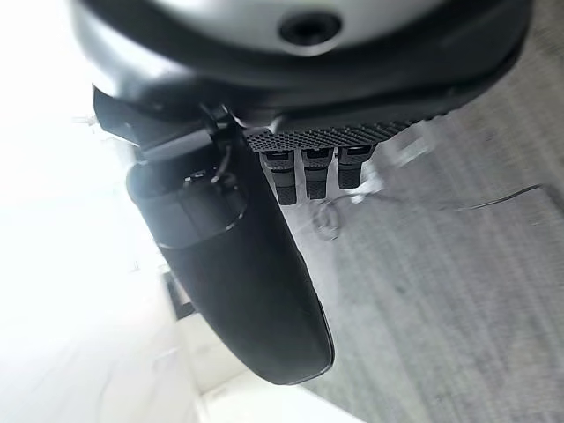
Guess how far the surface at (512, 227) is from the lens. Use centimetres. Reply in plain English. The surface at (512, 227) lies at roughly 61 centimetres from the camera.
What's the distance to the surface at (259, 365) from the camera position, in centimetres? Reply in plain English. Relative to the camera, the surface at (259, 365) sits at a depth of 8 centimetres.
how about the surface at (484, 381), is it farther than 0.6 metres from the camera Yes
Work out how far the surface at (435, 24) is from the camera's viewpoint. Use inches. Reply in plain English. The surface at (435, 24) sits 2 inches from the camera.
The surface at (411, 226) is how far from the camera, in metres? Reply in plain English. The estimated depth of the surface at (411, 226) from the camera is 0.84 metres.
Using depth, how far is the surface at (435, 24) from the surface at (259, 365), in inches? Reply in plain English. A string stretched from the surface at (435, 24) to the surface at (259, 365) would measure 4 inches.
